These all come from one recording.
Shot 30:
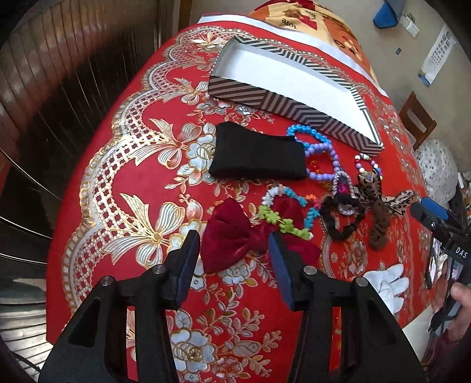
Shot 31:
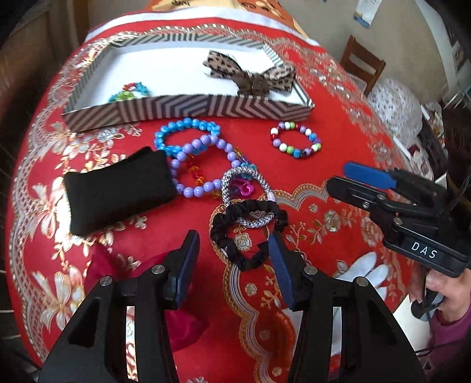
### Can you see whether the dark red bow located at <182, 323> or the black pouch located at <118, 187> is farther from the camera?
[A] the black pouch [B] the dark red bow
[A] the black pouch

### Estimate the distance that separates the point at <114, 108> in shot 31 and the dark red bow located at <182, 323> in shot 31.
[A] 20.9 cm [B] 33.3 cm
[A] 20.9 cm

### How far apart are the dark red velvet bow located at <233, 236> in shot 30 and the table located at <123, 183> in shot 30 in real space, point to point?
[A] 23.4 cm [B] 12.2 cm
[B] 12.2 cm

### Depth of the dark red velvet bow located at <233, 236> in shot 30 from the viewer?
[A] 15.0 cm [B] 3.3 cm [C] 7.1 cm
[A] 15.0 cm

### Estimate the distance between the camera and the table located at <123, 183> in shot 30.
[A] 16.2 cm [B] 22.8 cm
[A] 16.2 cm

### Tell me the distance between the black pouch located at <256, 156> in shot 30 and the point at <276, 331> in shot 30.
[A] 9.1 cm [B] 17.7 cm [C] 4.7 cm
[B] 17.7 cm

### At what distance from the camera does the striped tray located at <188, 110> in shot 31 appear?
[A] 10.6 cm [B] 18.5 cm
[B] 18.5 cm

